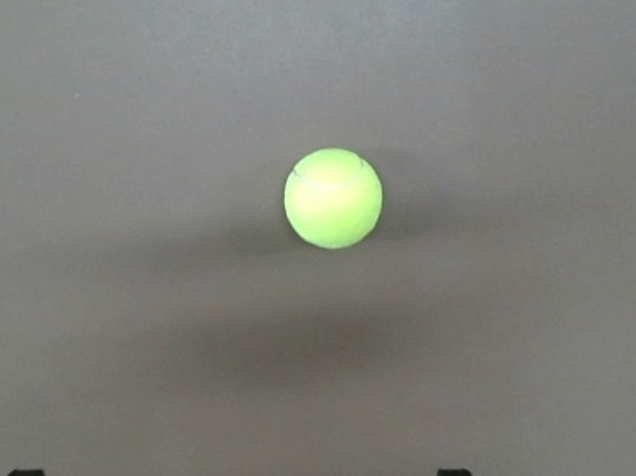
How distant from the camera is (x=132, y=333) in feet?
1.584

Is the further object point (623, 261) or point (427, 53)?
point (623, 261)

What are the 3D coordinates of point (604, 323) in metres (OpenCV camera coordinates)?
(0.209, 0.062, 0.493)

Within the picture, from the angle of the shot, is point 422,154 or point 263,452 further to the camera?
point 263,452

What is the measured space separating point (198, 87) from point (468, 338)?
26.5 centimetres

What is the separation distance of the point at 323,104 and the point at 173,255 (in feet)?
0.495

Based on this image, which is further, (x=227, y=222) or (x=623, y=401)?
(x=623, y=401)

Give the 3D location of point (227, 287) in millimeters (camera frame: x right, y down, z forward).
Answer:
(-66, 36, 480)

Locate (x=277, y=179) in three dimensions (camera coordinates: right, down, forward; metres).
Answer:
(-0.029, -0.041, 0.465)

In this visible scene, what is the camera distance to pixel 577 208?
1.563 ft

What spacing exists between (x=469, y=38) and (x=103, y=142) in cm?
26.3

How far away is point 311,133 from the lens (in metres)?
0.460

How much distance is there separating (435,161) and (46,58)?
278 millimetres

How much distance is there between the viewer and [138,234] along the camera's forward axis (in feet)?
1.538

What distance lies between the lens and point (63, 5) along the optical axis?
0.437m

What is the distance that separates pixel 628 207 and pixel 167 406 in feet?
1.198

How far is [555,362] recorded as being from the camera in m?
0.497

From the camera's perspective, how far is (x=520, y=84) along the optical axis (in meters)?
0.459

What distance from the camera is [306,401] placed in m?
0.498

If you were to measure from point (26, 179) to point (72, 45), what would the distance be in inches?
3.95

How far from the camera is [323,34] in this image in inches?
17.64
